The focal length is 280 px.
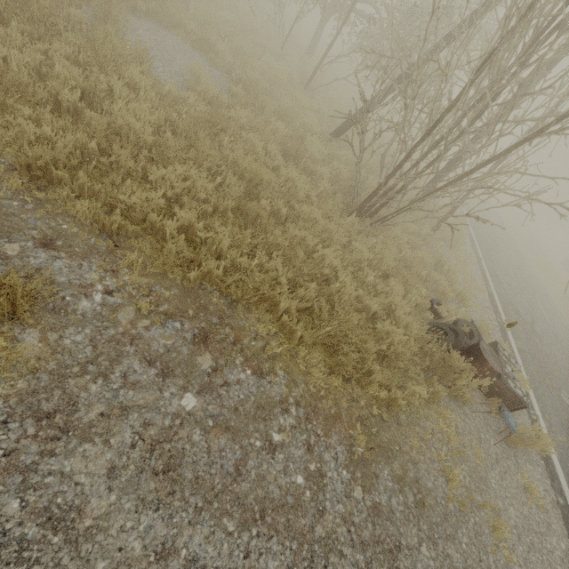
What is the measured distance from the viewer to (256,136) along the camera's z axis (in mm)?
5902

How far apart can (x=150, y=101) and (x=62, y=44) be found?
1.29 meters

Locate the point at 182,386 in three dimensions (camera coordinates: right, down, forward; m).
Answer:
(-1.03, 1.03, 2.88)

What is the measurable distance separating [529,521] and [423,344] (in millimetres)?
2952

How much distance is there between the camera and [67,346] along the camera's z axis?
253 cm

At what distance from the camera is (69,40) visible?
14.6ft

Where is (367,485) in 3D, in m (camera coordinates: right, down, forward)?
(1.00, 2.41, 3.41)

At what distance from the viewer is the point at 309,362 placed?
3.94 m

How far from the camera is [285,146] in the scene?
22.0ft

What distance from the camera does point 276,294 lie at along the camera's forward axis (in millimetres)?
3727

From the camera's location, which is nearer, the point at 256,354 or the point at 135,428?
the point at 135,428

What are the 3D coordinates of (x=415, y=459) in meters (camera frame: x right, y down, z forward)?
(1.80, 2.40, 3.90)

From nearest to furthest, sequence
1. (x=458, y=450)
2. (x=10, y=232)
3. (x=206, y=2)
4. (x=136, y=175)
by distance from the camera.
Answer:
(x=10, y=232)
(x=136, y=175)
(x=458, y=450)
(x=206, y=2)

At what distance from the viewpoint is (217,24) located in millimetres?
9484

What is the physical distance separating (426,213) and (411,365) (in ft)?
21.1

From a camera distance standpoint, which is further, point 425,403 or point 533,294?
point 533,294

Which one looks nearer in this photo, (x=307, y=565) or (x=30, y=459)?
(x=30, y=459)

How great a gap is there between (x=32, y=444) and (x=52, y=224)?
217 cm

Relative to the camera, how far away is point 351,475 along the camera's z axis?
3.38 meters

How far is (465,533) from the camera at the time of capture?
358 cm

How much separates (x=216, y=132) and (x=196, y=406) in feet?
16.6

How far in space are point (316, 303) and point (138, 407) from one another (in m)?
2.63

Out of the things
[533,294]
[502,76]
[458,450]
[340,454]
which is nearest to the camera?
[340,454]
